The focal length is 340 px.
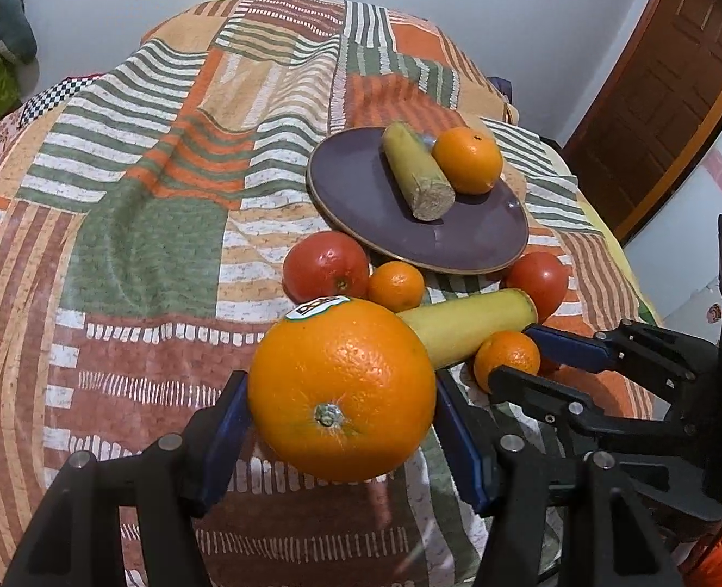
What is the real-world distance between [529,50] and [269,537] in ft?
6.59

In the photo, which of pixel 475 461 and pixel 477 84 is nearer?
pixel 475 461

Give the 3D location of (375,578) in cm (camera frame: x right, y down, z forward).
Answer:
(0.8, 11.7, 10.0)

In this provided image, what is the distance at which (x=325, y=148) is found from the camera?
0.876ft

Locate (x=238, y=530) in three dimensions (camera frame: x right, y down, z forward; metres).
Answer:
(-0.051, 0.103, 0.110)

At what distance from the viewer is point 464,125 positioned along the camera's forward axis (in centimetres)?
38.5

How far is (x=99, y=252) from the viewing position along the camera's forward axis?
0.511ft

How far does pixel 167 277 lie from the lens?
0.557 ft

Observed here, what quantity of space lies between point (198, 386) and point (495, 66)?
6.122ft

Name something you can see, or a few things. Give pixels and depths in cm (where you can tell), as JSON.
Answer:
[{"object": "wooden door", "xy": [667, 87]}, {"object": "large orange", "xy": [342, 391], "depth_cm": 8.7}]

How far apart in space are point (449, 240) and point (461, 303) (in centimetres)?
7.8

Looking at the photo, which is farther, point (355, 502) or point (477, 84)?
point (477, 84)

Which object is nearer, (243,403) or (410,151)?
(243,403)

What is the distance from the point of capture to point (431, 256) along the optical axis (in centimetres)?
22.7

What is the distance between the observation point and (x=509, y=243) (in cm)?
24.9

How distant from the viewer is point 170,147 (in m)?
0.22

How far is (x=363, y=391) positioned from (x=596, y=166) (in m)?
2.29

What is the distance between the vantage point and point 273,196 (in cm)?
23.4
